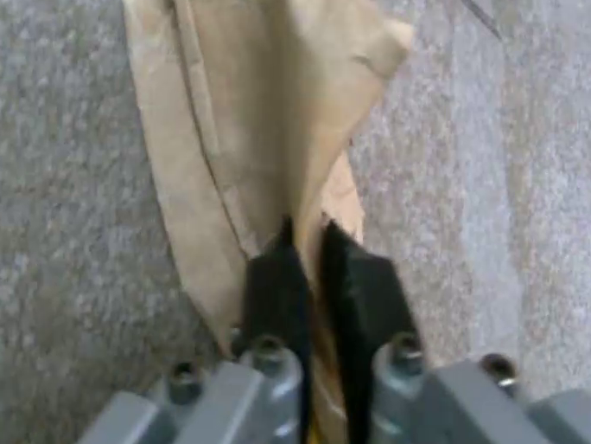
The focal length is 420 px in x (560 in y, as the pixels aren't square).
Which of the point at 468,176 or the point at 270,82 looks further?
the point at 468,176

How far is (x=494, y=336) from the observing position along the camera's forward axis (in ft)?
0.69

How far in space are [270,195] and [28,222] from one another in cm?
6.7

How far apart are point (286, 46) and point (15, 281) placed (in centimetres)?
8.8

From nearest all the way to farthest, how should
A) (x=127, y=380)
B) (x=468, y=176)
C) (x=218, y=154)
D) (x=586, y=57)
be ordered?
(x=127, y=380)
(x=218, y=154)
(x=468, y=176)
(x=586, y=57)

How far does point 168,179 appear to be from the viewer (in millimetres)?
122

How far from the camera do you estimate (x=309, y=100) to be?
125mm

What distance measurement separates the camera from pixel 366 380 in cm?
9.4

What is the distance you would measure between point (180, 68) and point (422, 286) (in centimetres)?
12.1

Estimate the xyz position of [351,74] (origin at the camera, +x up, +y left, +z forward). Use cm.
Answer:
(3.2, -1.6, 12.7)

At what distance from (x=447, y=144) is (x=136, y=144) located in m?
0.15

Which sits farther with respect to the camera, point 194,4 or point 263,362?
point 194,4

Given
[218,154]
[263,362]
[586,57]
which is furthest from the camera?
[586,57]

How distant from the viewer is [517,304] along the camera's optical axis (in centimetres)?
22.6

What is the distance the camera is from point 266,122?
0.444 ft

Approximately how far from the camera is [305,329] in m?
0.10

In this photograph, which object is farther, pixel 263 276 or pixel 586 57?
pixel 586 57

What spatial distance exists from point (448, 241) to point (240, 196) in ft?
0.37

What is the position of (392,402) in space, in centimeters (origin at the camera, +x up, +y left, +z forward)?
(-2.8, -2.0, 8.7)

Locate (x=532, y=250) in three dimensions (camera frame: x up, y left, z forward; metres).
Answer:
(-0.012, -0.133, 0.244)

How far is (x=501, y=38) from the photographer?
9.78 inches

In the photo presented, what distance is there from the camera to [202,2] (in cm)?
13.2

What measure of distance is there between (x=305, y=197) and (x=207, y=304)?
0.04 metres
